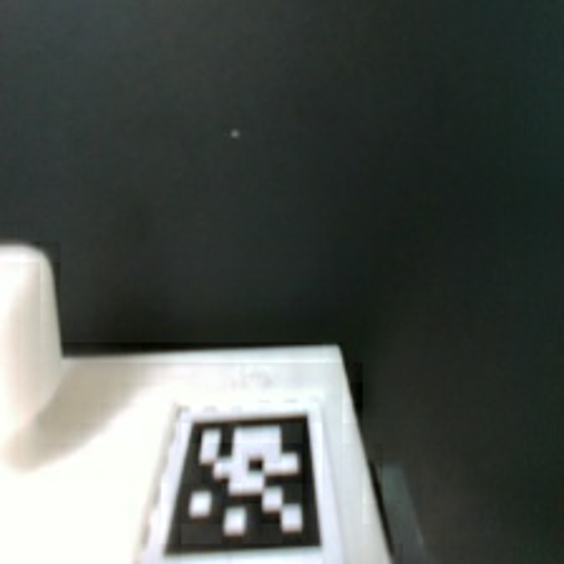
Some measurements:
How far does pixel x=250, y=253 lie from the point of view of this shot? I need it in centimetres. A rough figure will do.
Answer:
9 centimetres
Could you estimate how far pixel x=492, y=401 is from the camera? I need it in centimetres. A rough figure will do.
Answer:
10 centimetres
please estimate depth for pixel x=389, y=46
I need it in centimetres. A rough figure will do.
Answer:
8 centimetres
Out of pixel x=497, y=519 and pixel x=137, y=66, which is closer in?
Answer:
Pixel x=137, y=66
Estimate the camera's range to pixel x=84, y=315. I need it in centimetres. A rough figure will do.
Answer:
9 centimetres
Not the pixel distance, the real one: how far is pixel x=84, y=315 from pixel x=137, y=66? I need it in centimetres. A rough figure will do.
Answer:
3 centimetres
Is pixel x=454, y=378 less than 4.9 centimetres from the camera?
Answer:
No
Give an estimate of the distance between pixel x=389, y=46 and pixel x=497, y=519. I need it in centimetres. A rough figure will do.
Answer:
7 centimetres
